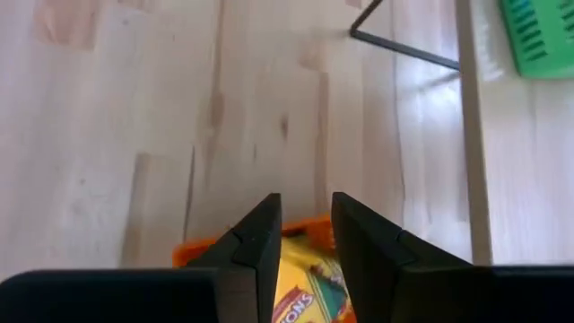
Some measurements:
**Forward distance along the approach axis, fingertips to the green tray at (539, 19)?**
10.8cm.

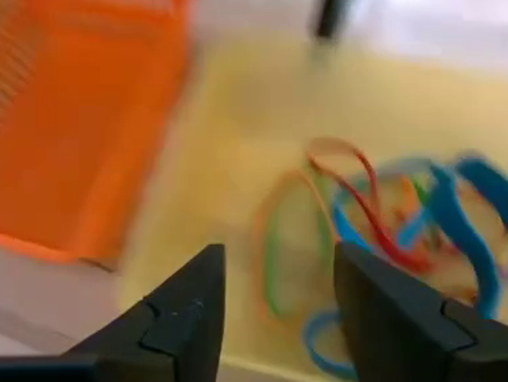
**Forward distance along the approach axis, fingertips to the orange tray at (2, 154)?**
13.0cm.

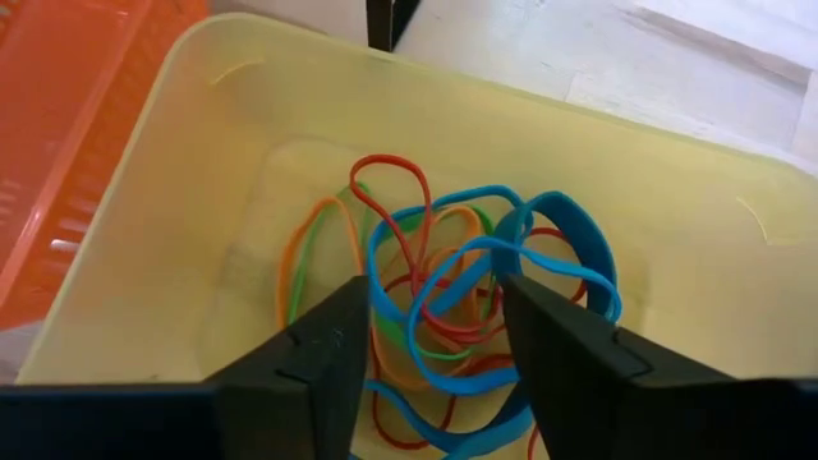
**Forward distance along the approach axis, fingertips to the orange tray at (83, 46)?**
10.4cm.

